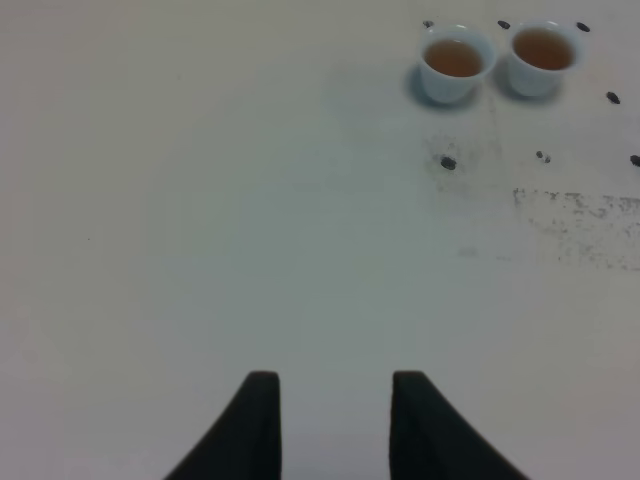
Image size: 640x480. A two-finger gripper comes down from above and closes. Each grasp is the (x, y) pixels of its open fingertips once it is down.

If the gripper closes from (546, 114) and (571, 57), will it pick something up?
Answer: Yes

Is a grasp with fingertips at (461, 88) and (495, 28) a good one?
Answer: No

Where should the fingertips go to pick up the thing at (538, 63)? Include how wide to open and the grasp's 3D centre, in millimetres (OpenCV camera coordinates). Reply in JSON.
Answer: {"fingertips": [[485, 52], [582, 92]], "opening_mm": 80, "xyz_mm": [162, -134, 478]}

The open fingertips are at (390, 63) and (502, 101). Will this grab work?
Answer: Yes

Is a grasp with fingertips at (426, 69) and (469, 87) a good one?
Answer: No

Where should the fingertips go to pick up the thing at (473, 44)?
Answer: [[397, 63], [498, 93]]

